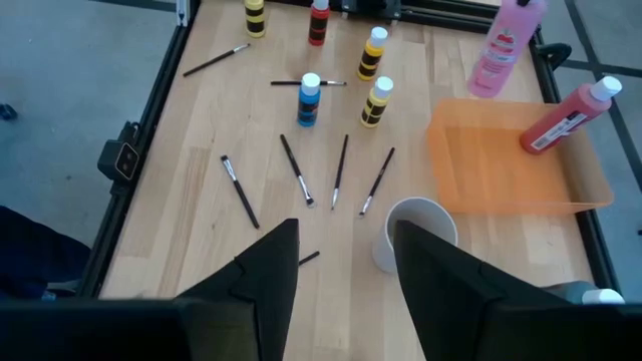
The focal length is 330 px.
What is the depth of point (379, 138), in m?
0.572
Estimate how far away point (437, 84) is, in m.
0.640
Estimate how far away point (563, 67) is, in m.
1.980
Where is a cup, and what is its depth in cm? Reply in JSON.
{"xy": [417, 210], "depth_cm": 40.9}
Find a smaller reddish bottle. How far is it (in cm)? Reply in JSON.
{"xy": [587, 103], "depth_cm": 47.4}
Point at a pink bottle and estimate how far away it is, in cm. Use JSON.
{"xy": [520, 14], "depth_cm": 39.0}
